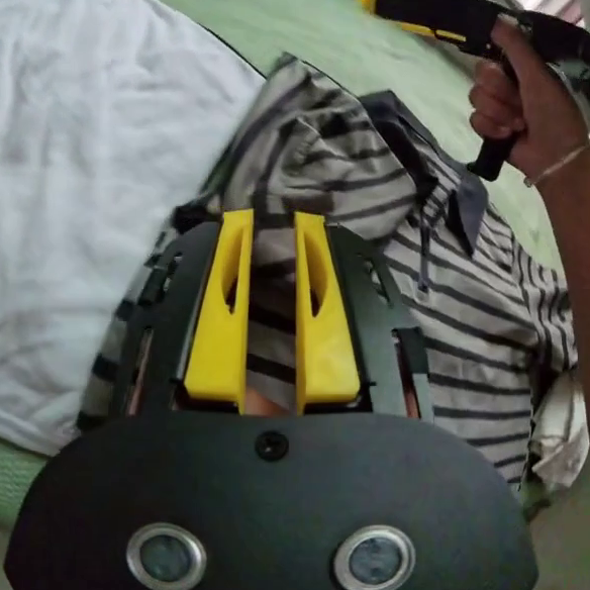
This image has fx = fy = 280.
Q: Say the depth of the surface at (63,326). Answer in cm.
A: about 15.2 centimeters
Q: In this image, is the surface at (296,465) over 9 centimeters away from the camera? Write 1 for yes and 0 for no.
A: 0
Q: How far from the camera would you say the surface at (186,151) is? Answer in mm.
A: about 220 millimeters
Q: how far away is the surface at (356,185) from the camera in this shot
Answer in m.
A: about 0.310 meters
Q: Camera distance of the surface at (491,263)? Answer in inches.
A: about 17.6 inches
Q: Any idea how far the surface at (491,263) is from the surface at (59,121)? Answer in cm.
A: about 62.3 centimeters
